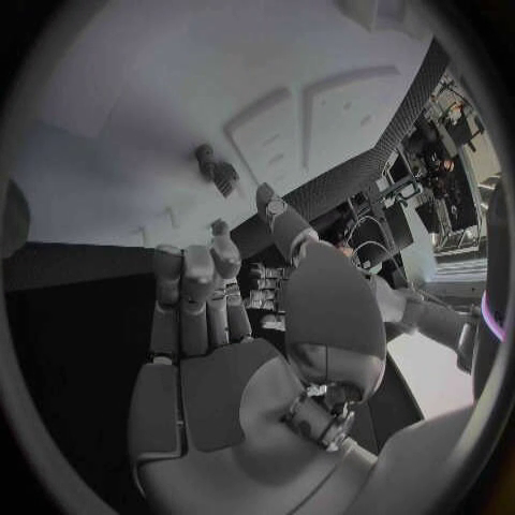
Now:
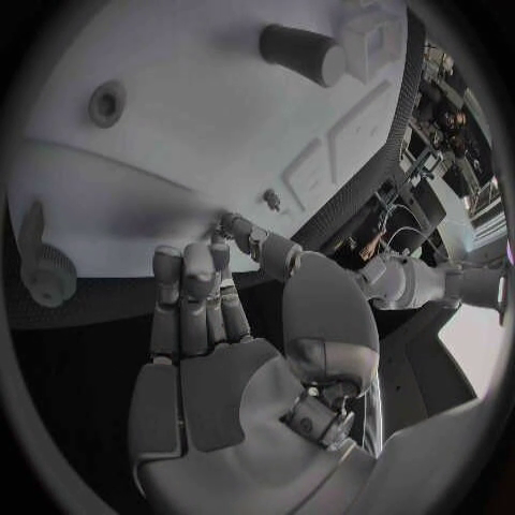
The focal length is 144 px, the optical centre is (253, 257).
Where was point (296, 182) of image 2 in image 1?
[246, 144]
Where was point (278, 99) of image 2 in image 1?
out of view
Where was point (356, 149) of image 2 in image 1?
[340, 134]
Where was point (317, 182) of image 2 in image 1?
[280, 156]
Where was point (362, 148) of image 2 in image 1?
[346, 136]
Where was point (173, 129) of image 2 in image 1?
out of view
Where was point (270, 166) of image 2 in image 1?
[205, 108]
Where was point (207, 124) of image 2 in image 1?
out of view
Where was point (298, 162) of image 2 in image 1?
[251, 113]
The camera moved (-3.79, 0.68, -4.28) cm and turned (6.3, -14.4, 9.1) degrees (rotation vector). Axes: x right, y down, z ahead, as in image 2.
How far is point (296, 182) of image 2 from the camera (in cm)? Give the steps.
Match in image 1: (246, 144)
Lens distortion: too large to triangulate
Estimated depth ~ 15.0 cm
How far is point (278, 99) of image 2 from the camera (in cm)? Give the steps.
Match in image 1: out of view, so can't triangulate
Estimated depth ~ 7.0 cm
